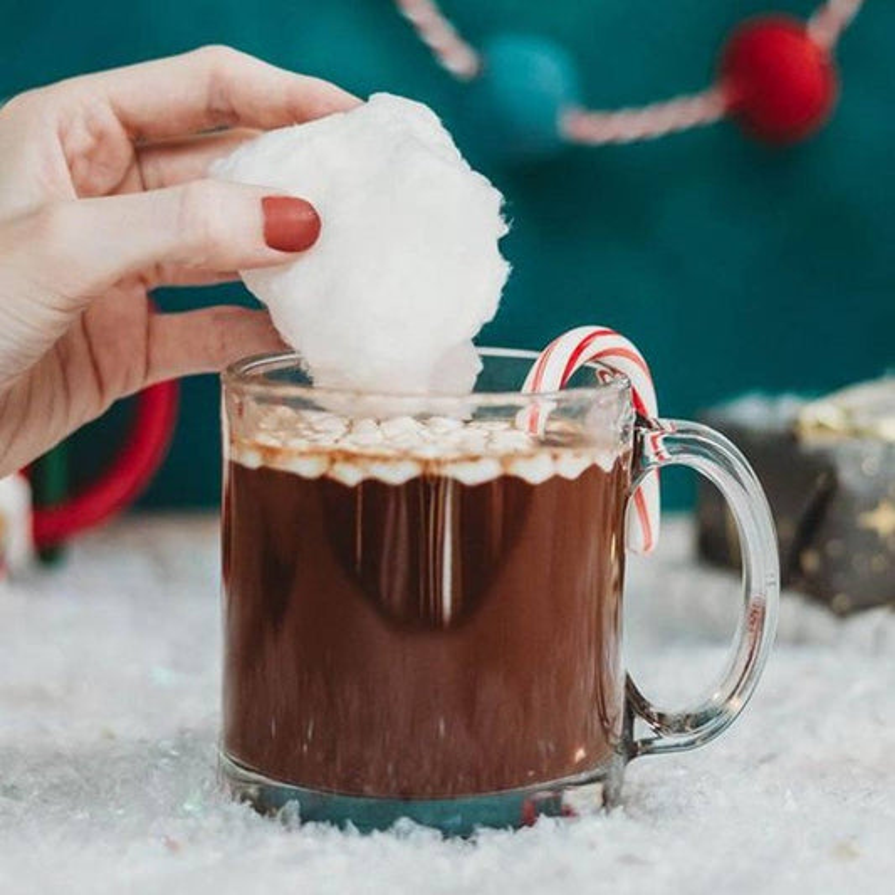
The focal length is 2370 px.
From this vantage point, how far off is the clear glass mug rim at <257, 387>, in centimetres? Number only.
47

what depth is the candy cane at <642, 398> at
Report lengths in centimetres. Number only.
50

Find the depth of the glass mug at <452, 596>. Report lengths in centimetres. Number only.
46

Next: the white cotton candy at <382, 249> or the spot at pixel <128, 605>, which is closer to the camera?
white cotton candy at <382, 249>

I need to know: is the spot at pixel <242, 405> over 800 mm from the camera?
nope

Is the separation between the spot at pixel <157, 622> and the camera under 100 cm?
yep

